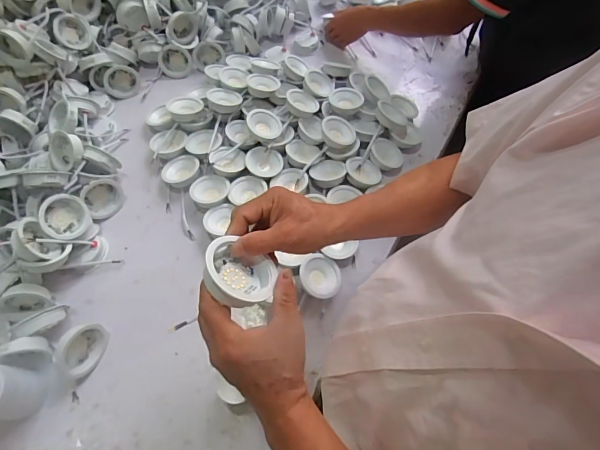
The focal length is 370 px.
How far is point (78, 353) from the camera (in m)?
0.524
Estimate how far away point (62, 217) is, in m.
0.579
